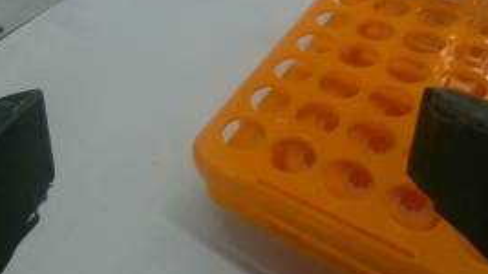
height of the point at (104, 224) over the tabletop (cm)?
Its height is 0.0 cm.
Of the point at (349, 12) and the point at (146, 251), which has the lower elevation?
The point at (146, 251) is lower.
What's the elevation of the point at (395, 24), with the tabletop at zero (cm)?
Its height is 5.0 cm.
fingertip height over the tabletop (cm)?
The drop is 9.1 cm.
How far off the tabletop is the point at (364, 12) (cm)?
Its height is 5.0 cm.
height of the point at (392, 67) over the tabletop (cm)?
It's 4.8 cm up.
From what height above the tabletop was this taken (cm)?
It's 17.6 cm up.
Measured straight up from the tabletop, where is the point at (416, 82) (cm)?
It's 4.9 cm up.
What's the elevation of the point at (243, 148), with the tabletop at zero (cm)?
It's 4.8 cm up.
